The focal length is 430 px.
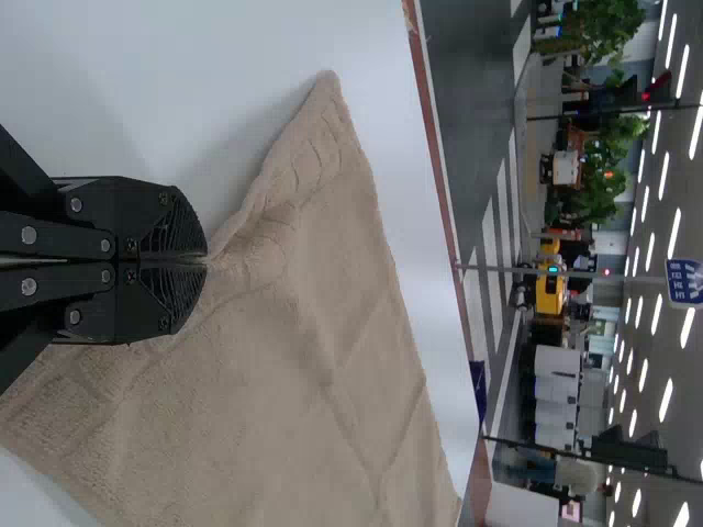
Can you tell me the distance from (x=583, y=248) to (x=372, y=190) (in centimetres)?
994.2

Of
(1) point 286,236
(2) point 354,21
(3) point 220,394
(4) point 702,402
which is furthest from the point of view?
(4) point 702,402

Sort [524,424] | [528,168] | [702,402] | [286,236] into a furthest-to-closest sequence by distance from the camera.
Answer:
[524,424] → [528,168] → [702,402] → [286,236]

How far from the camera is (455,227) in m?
3.798

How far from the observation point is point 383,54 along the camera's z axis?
429 millimetres

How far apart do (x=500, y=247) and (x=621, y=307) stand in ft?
18.497

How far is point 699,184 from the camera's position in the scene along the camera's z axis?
271.67 inches

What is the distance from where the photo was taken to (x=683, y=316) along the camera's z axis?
6.850 metres

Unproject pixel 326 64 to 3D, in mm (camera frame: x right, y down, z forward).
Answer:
(-19, -157, 345)

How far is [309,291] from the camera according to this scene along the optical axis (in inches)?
13.36

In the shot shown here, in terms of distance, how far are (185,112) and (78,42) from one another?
5.8cm

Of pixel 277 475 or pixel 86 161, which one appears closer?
pixel 86 161

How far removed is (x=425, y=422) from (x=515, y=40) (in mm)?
6778

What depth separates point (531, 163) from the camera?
7.582 meters

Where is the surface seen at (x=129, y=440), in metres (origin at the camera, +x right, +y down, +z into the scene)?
(-0.110, 0.091, 0.213)

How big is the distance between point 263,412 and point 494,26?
5.503 m

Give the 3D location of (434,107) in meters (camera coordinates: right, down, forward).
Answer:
(0.605, -1.104, 3.116)

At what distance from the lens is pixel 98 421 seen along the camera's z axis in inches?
7.84

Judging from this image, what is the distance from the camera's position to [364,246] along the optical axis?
41.8cm

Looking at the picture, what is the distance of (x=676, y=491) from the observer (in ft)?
20.459

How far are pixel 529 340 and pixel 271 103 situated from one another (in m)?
9.633

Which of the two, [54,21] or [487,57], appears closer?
[54,21]

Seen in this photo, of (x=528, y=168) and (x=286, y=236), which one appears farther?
(x=528, y=168)
